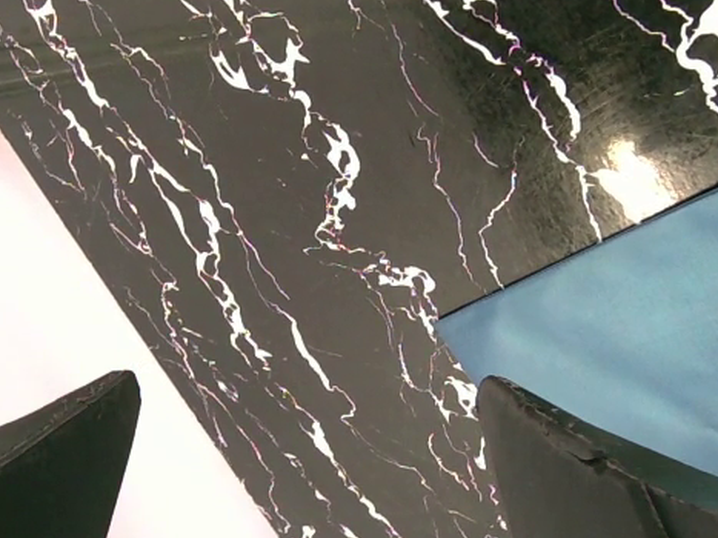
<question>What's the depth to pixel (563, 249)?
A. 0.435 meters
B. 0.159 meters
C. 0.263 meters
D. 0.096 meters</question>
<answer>C. 0.263 meters</answer>
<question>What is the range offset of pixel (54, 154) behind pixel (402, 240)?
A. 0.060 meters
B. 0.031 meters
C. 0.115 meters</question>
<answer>C. 0.115 meters</answer>
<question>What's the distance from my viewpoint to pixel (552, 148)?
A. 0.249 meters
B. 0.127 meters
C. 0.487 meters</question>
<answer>A. 0.249 meters</answer>
